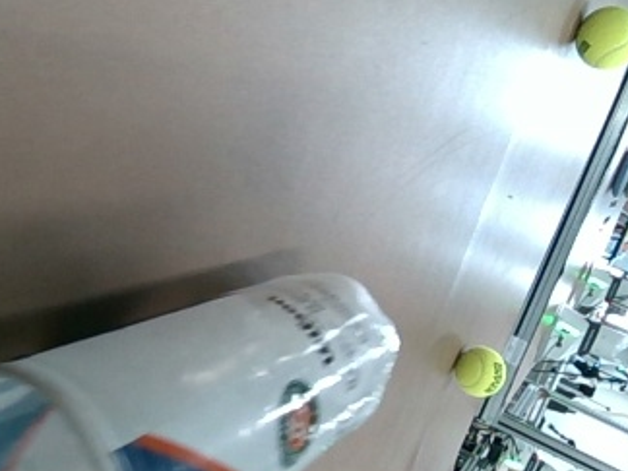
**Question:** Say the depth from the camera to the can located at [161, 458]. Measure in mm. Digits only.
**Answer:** 189

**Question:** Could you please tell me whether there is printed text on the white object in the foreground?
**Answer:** Yes, there is dark printed text on the white object.

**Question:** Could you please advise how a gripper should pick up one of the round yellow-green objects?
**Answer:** Close the gripper evenly around its middle with gentle, steady pressure so that it doesn't roll away.

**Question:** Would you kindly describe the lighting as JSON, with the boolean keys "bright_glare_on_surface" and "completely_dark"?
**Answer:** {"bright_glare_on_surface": true, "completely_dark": false}

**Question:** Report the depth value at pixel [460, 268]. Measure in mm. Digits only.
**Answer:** 825

